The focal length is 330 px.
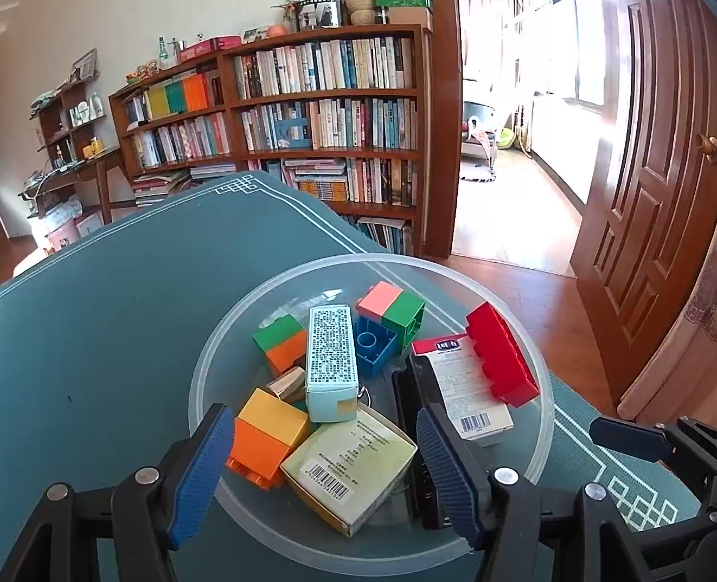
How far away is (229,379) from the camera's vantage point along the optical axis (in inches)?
7.87

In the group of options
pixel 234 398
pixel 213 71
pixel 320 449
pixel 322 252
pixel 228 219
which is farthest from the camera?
pixel 213 71

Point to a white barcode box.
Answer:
(465,389)

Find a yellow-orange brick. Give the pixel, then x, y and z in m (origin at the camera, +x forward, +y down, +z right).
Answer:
(269, 435), at (0.143, 0.068, -0.041)

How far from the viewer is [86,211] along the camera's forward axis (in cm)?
195.9

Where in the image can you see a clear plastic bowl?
(242,519)

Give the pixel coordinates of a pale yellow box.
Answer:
(356, 470)

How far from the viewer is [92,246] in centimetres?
39.6

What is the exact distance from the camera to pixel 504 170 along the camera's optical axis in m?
3.042

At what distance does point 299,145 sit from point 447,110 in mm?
636

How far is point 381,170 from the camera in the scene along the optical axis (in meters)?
1.303

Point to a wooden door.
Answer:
(654, 177)

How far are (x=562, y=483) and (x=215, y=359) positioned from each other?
242 millimetres

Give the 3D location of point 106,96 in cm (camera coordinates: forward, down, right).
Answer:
(138.9, -131.4, -153.1)

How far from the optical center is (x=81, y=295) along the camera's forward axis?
301 mm

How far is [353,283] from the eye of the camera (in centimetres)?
26.6

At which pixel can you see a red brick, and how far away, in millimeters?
(503, 356), 184 millimeters

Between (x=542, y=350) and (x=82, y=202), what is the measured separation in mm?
3222

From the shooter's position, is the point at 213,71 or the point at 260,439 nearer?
the point at 260,439

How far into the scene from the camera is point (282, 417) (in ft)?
0.486

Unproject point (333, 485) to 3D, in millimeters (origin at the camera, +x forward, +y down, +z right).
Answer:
(126, 84, -9)

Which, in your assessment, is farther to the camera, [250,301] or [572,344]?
[572,344]
